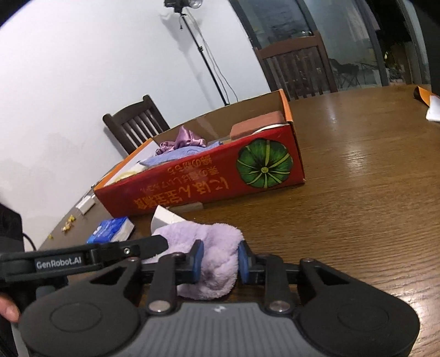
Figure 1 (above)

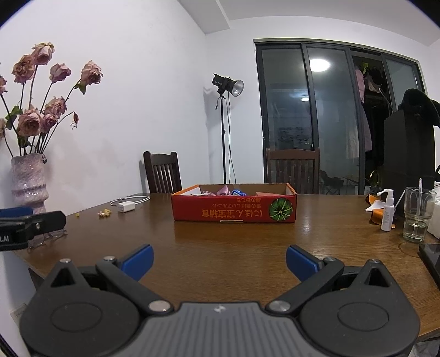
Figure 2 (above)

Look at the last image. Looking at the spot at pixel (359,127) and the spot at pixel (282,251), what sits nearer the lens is the spot at pixel (282,251).
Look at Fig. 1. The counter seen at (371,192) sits 16 centimetres from the camera.
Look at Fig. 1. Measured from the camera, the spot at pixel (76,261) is 10 centimetres away.
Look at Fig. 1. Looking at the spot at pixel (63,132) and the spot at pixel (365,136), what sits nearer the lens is the spot at pixel (365,136).
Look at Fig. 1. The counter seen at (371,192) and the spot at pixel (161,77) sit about 151 centimetres from each other.
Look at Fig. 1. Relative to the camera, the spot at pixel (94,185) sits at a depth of 75 centimetres.
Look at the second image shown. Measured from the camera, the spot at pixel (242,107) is 208 centimetres away.
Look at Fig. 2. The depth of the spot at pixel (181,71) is 153 centimetres.
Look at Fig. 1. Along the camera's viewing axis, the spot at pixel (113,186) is 28 centimetres out.
